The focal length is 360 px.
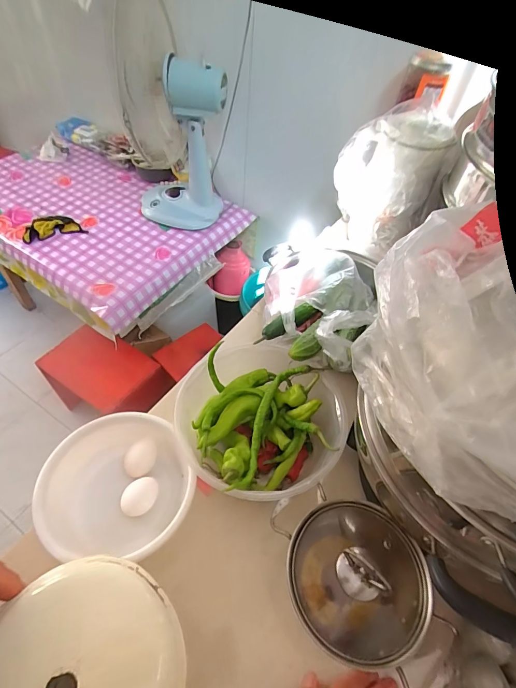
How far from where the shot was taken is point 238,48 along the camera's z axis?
0.937 metres

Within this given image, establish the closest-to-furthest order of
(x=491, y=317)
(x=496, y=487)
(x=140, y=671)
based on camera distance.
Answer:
(x=496, y=487), (x=491, y=317), (x=140, y=671)

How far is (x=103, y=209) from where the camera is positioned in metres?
1.311

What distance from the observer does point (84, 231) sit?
118.3cm

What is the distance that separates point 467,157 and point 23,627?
0.862 metres

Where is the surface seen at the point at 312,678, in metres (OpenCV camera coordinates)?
(0.059, 0.365, 0.392)

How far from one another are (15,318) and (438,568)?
1.957 m

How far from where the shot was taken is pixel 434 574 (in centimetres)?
31.3

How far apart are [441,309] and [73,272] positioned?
108.9 centimetres

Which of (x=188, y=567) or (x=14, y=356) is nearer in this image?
(x=188, y=567)

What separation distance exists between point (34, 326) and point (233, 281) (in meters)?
0.984

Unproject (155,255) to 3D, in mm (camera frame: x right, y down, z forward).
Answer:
(-323, -280, 1134)

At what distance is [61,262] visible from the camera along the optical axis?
1.099 m

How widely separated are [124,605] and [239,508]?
0.199 meters

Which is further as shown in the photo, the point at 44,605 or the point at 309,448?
the point at 309,448

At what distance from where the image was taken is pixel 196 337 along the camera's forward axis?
1222 mm

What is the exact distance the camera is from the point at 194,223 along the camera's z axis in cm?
121.9

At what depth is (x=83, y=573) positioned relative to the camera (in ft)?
1.167

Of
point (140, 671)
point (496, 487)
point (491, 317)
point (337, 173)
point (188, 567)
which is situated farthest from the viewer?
point (337, 173)

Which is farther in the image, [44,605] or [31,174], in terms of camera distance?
[31,174]

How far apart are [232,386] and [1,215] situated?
1.162 m

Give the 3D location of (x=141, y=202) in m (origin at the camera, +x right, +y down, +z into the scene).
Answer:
(-0.420, -0.510, 1.299)

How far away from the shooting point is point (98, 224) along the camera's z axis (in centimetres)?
121.9
